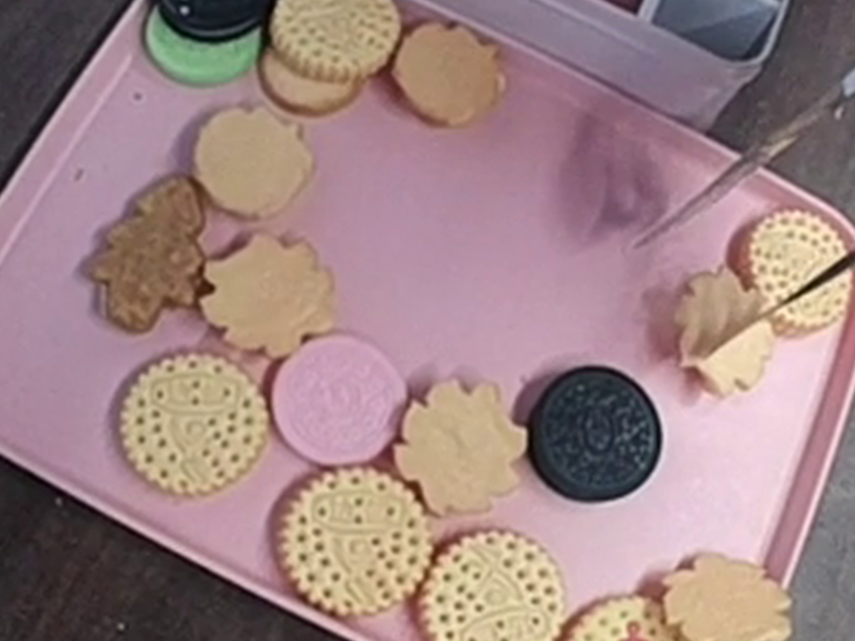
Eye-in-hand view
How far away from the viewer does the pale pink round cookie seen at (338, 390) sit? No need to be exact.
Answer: 12 inches
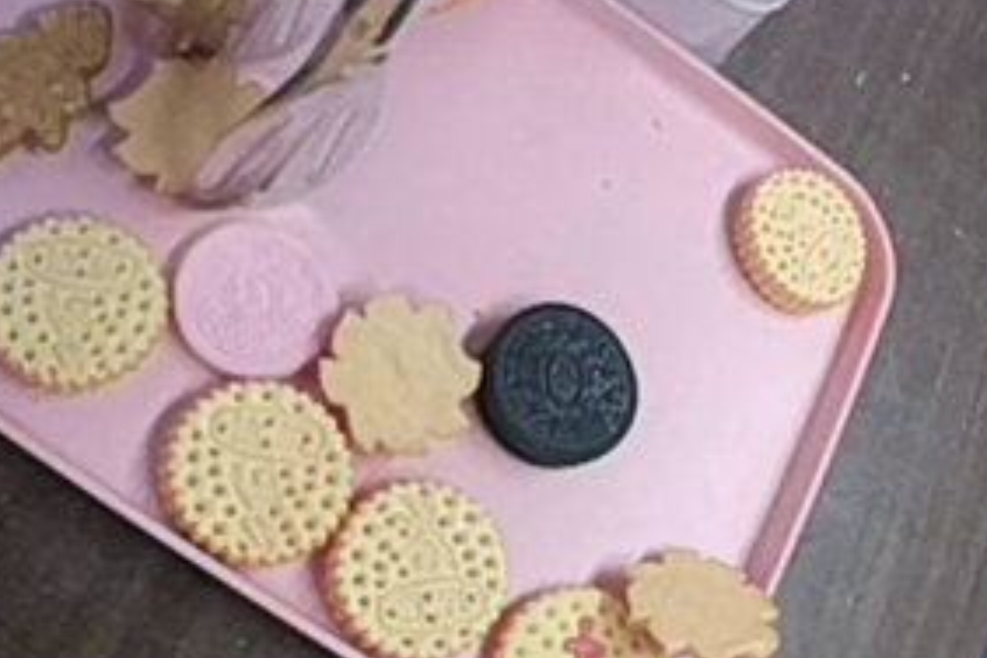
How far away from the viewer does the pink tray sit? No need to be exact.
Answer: 14 inches
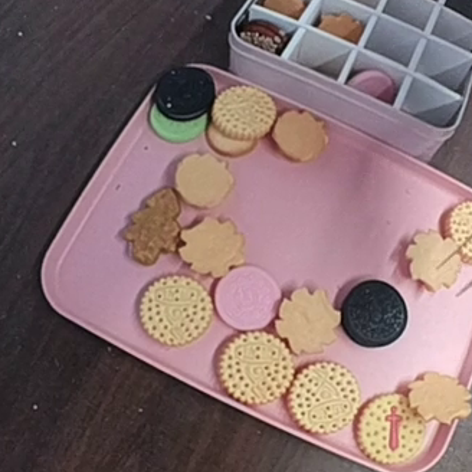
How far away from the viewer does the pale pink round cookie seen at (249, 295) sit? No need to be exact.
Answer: 13 inches
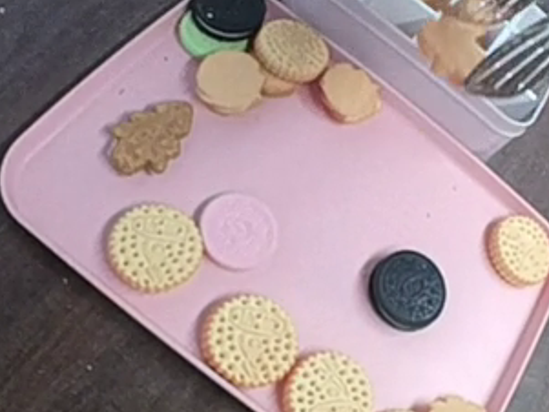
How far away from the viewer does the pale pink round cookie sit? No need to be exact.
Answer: 13 inches
